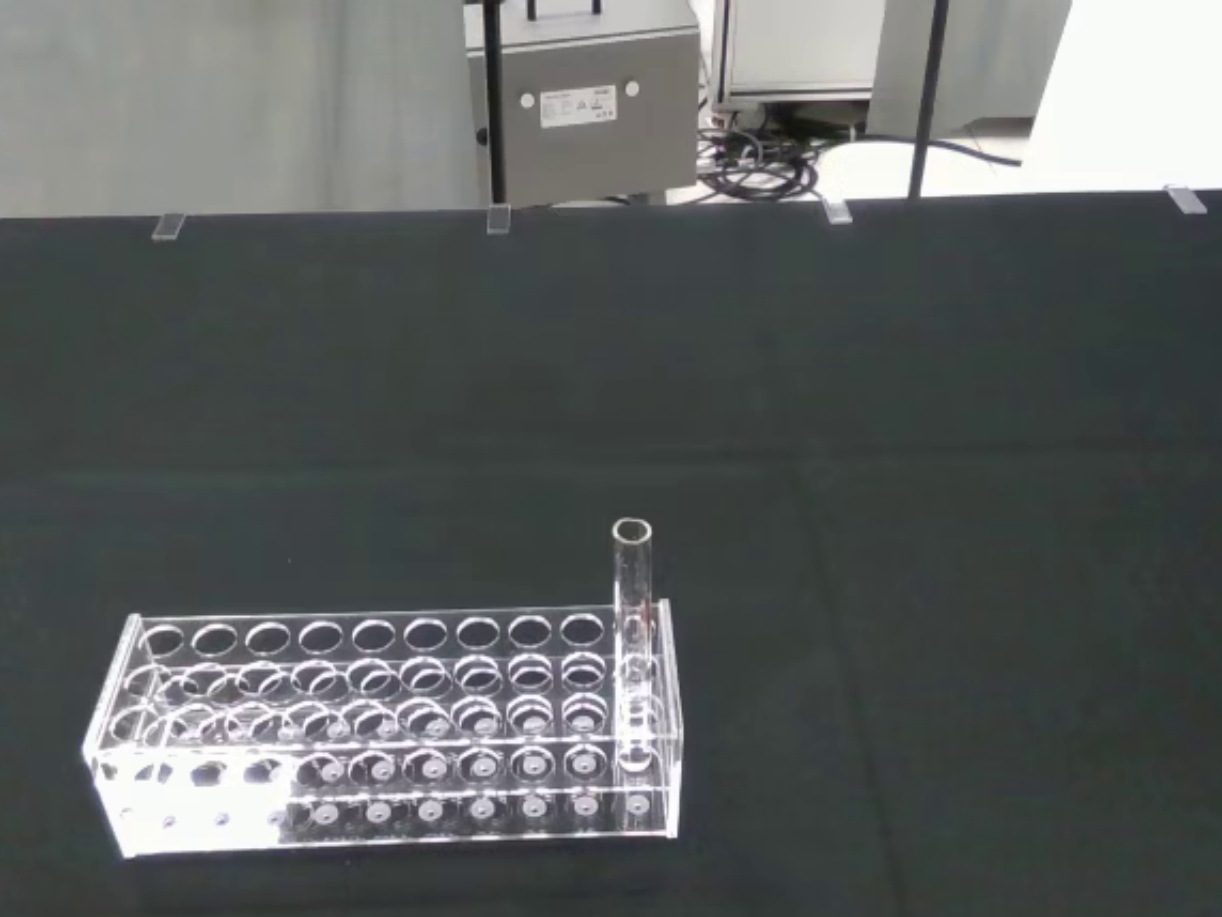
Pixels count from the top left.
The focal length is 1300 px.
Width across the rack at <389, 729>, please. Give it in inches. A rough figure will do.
Roughly 4 in
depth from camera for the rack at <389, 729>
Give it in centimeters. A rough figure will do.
Roughly 59 cm
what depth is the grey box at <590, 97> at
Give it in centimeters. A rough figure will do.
Roughly 179 cm
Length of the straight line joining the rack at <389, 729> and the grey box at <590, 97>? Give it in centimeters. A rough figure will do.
Roughly 138 cm
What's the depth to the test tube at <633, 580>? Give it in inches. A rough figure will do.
Roughly 21 in
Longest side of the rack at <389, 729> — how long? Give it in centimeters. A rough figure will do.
Roughly 25 cm
